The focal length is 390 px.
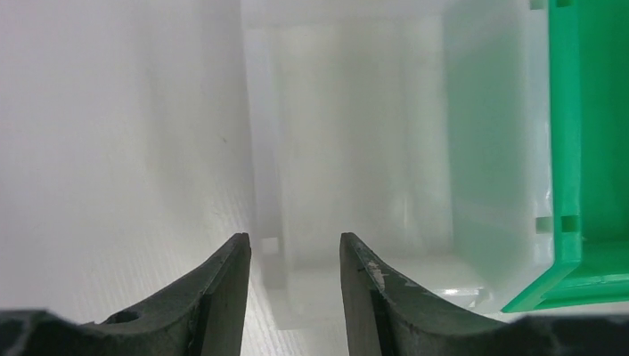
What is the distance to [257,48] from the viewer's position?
0.227 meters

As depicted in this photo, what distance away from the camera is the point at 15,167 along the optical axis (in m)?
0.224

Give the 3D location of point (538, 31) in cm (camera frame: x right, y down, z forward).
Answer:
(9.1, -6.0, 16.2)

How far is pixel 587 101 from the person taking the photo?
0.235m

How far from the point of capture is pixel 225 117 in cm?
22.8

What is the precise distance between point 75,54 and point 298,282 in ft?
0.626

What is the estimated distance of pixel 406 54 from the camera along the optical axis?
23.1 centimetres

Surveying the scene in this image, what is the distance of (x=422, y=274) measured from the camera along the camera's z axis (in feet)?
0.771

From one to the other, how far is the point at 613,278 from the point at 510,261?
5.0cm

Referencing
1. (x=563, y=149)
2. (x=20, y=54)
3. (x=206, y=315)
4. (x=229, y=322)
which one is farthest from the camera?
(x=20, y=54)

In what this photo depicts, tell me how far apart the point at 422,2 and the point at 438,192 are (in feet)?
0.367

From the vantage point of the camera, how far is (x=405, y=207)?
0.234 metres

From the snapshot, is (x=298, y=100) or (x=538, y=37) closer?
(x=538, y=37)

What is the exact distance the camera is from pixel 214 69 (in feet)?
0.744

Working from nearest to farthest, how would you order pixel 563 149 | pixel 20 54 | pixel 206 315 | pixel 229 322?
pixel 206 315
pixel 229 322
pixel 563 149
pixel 20 54

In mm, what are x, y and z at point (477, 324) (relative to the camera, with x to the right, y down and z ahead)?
(28, 25, 65)

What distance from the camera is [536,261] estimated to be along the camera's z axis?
0.178 metres

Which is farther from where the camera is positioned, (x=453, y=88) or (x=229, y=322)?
(x=453, y=88)

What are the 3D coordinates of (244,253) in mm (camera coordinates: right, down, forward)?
(-24, 26, 129)

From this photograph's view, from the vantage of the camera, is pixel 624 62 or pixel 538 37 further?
pixel 624 62

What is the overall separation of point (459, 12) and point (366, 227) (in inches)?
5.38

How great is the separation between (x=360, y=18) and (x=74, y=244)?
0.219m

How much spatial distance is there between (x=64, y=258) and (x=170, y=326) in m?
0.210
